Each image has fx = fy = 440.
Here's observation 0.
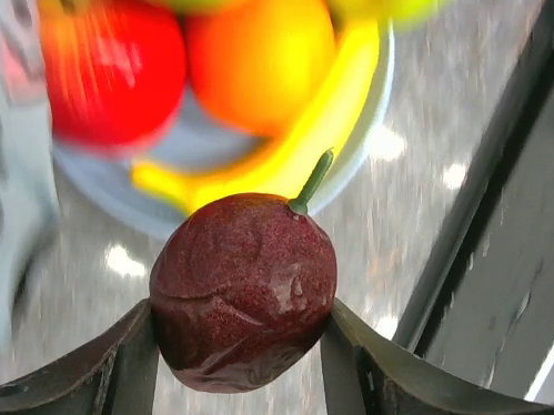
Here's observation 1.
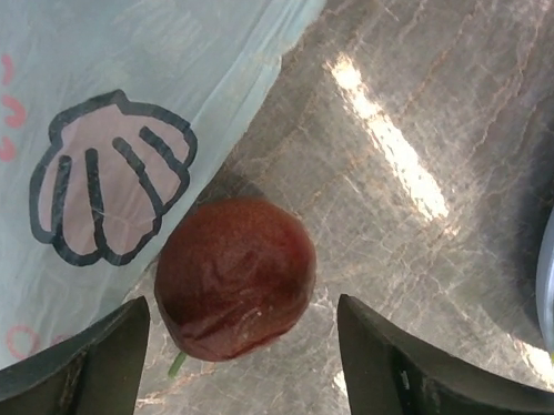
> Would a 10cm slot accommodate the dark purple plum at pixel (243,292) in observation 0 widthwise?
Yes
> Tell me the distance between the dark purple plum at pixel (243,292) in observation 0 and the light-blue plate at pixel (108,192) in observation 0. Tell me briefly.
I'd say 14.2cm.
